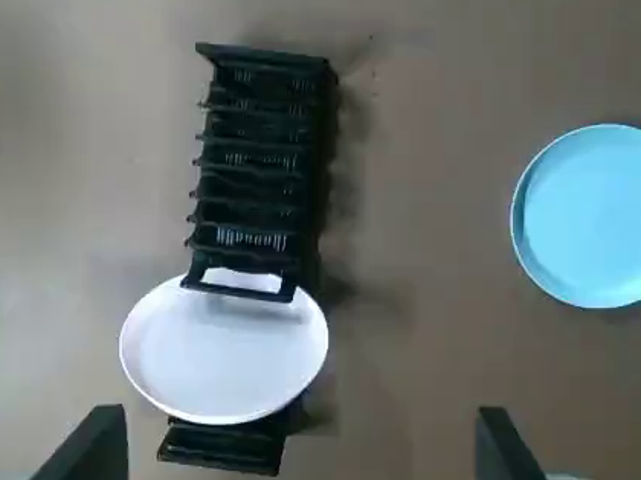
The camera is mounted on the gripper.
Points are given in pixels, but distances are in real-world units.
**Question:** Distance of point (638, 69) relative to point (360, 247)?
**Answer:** 33.0 cm

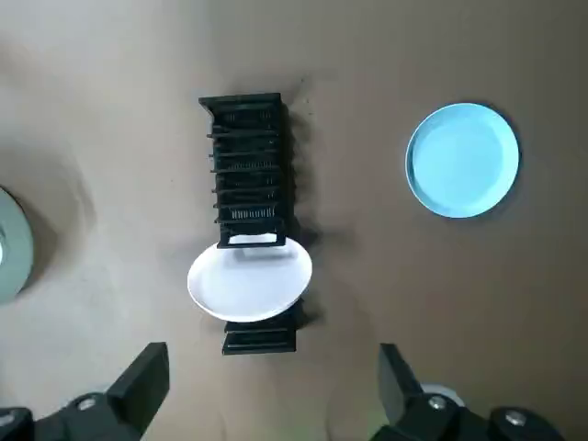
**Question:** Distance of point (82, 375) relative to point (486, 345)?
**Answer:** 74.9 cm

